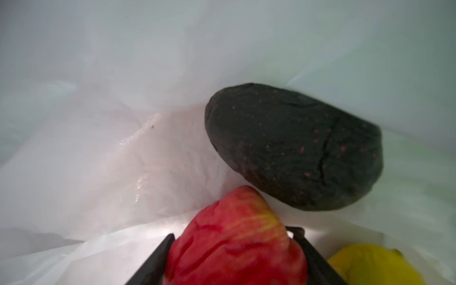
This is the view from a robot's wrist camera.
From the lens, the red fruit is about 2.7 inches away.
